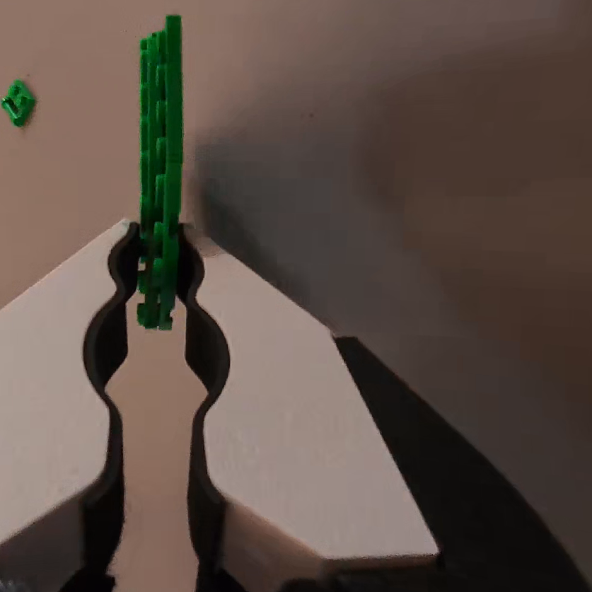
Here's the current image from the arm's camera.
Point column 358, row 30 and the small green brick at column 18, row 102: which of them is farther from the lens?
That's the small green brick at column 18, row 102.
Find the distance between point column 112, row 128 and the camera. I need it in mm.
It's about 199 millimetres away.
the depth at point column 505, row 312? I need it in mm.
About 141 millimetres from the camera.
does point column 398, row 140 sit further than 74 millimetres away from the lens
Yes.
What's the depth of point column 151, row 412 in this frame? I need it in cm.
18.7 centimetres.
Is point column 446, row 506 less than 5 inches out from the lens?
Yes.
